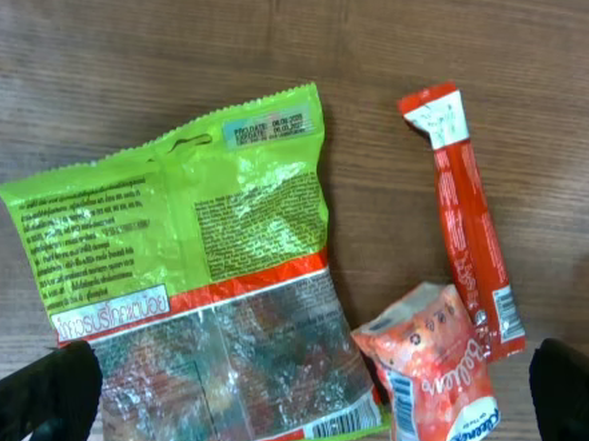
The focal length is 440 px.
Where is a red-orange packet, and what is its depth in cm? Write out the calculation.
Location: (430, 108)
Opposite edges: (426, 90), (510, 354)
Span in pixels = √((510 - 426)² + (354 - 90)²) = 277 px
Actual span ≈ 15.1 cm
Depth = focal length × actual span / span in pixels = 440 × 15.1 / 277 = 24.0 cm
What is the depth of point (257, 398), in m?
0.190
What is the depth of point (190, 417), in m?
0.184
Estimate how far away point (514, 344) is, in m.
0.240
